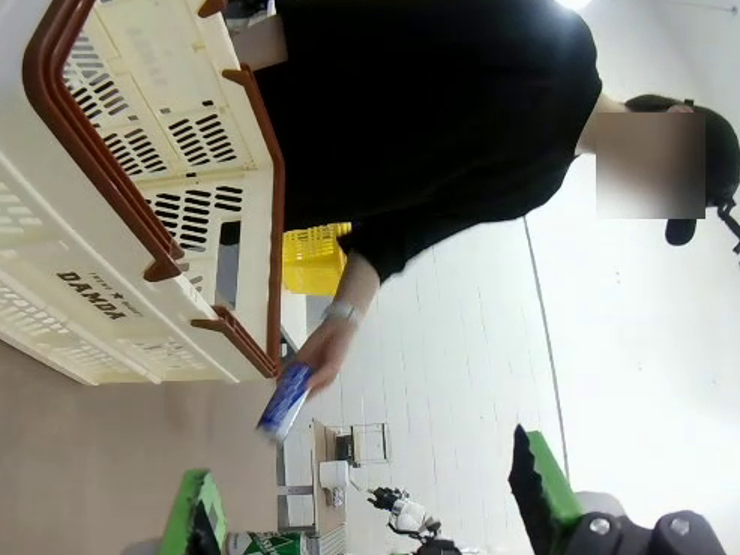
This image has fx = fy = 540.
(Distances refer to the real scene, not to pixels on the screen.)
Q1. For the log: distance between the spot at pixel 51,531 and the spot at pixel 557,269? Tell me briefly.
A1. Estimated: 433.0 cm.

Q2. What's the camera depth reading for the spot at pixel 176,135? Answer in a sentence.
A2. The depth is 52.2 cm.

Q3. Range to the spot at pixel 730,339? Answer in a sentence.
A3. Its depth is about 383.9 cm.

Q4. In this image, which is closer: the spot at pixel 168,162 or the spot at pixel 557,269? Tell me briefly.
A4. Should be the spot at pixel 168,162.

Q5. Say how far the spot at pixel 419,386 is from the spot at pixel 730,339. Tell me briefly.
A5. About 267.4 cm, straight-line.

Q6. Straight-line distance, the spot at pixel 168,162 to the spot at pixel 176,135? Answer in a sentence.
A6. My estimate is 4.9 cm.

